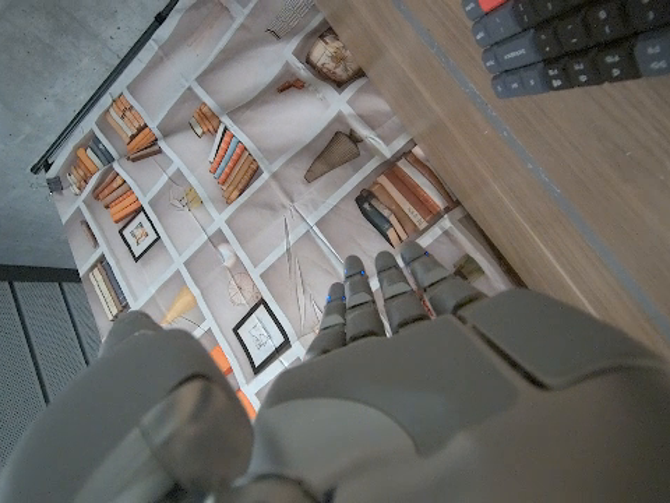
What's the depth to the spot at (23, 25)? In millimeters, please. 773 millimeters
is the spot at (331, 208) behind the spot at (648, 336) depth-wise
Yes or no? yes
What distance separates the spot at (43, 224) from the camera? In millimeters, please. 1228 millimeters
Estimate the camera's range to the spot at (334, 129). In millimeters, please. 659 millimeters
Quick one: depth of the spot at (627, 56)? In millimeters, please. 151 millimeters
